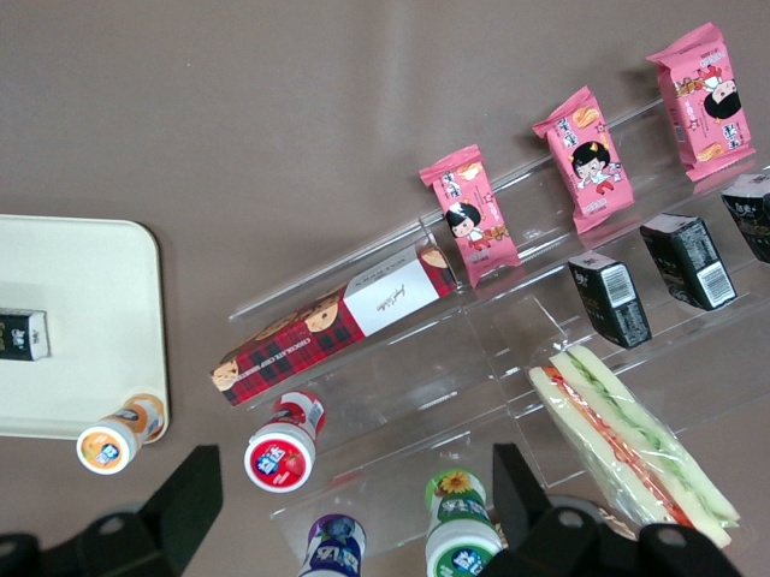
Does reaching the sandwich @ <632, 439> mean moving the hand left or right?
The sandwich @ <632, 439>? right.
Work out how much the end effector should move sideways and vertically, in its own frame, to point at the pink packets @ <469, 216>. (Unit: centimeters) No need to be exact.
Go 8 cm right and 8 cm up.
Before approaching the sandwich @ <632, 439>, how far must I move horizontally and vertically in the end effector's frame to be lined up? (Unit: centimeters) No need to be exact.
Move the gripper 17 cm right and 7 cm down.
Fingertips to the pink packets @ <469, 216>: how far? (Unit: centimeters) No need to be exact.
The gap is 31 cm.
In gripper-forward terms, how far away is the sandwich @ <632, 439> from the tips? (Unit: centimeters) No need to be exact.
That'd be 15 cm.
